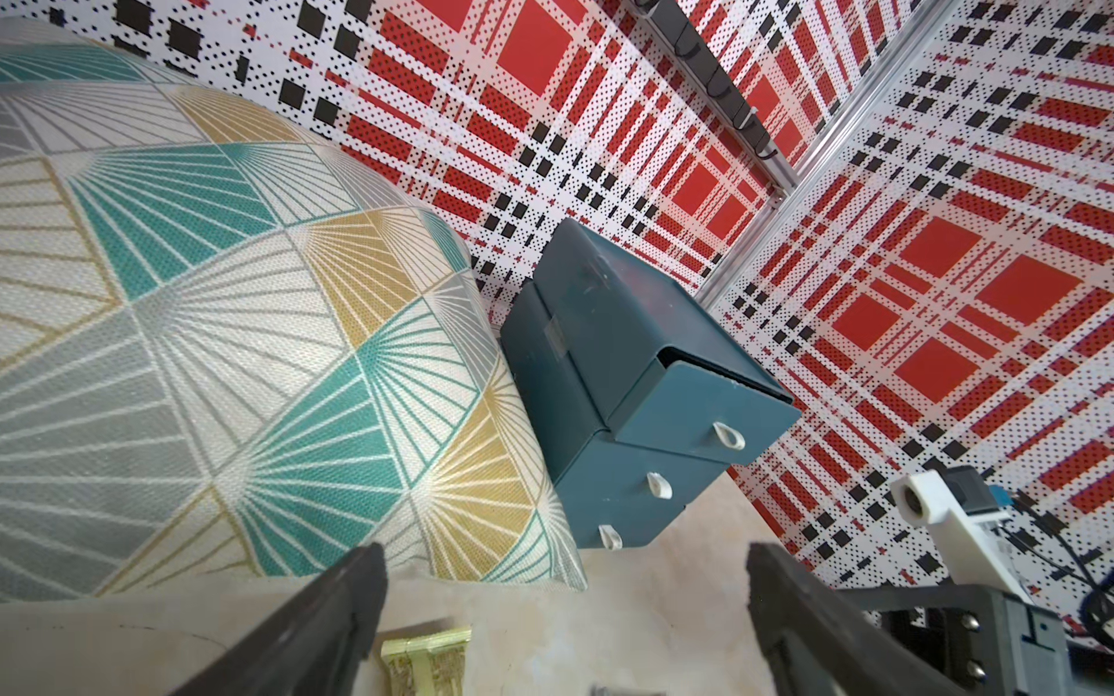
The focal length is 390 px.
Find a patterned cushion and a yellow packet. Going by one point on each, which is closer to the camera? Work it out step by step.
Patterned cushion: at (261, 404), depth: about 17.4 cm
Yellow packet: at (423, 660), depth: about 23.0 cm
Depths: 17.4 < 23.0
Closer to the camera: patterned cushion
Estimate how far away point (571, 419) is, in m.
0.304
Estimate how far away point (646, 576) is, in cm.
41.6
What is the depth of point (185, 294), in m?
0.167
